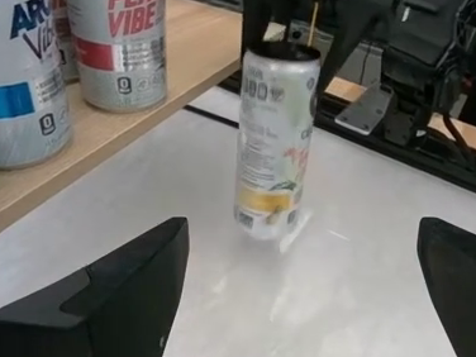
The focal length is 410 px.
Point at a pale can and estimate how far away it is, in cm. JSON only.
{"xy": [272, 138], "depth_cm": 29.9}
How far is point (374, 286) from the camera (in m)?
0.37
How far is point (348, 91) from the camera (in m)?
0.67
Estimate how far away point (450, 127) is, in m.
0.54
